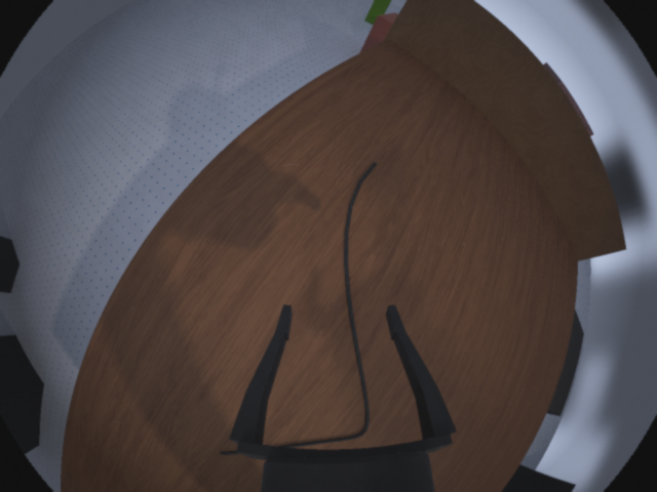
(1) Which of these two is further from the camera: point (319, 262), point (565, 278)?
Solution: point (565, 278)
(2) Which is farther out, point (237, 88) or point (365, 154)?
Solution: point (237, 88)
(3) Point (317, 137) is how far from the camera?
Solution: 0.273 meters
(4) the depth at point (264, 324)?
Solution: 0.213 meters
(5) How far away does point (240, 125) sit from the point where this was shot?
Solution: 1.007 meters
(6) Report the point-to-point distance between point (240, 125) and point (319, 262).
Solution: 1.090 meters
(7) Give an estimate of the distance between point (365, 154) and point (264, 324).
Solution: 0.242 meters
